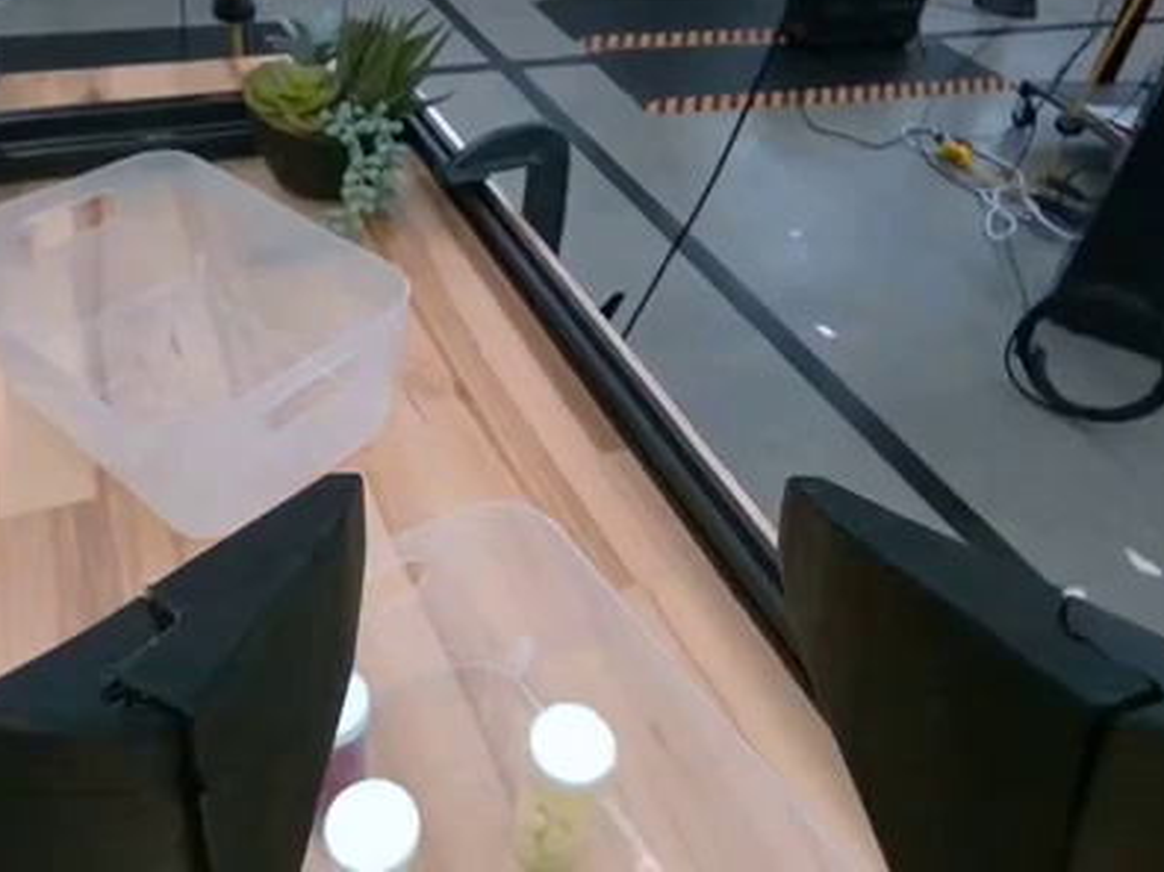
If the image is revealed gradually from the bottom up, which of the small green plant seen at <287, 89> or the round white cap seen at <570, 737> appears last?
the small green plant
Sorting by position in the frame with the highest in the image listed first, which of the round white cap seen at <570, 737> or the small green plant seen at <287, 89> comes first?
the small green plant
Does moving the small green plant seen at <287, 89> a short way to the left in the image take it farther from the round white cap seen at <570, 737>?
yes
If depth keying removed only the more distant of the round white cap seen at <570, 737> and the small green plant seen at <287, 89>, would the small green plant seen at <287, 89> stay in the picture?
no
